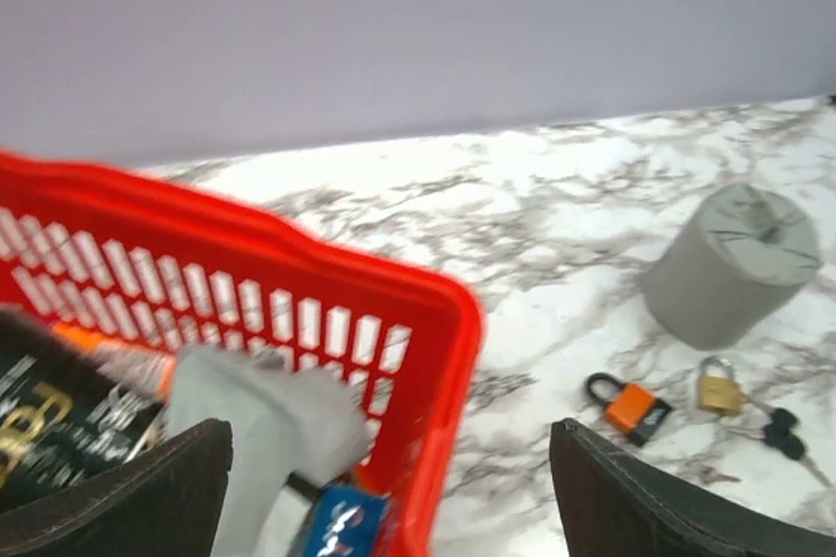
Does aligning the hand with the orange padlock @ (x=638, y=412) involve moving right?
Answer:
Yes
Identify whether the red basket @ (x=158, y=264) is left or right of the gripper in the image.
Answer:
Left
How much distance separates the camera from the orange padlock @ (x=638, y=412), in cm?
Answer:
49.6cm
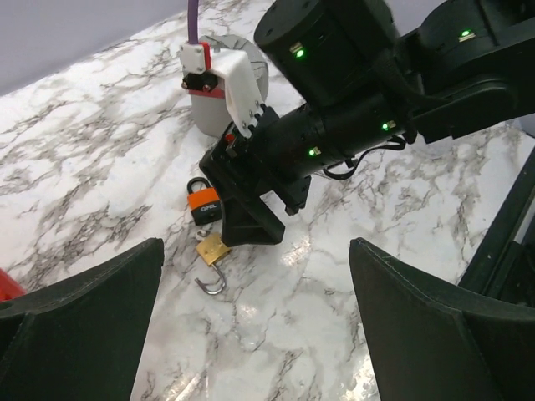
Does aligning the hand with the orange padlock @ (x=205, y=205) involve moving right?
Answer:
No
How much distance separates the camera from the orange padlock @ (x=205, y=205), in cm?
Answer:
42.8cm
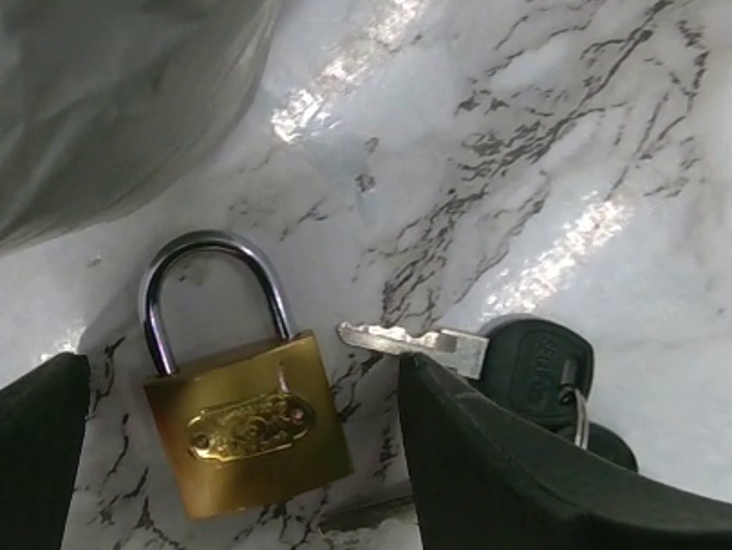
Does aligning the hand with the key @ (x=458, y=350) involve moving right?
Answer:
Yes
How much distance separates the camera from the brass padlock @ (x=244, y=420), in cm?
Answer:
14.4cm
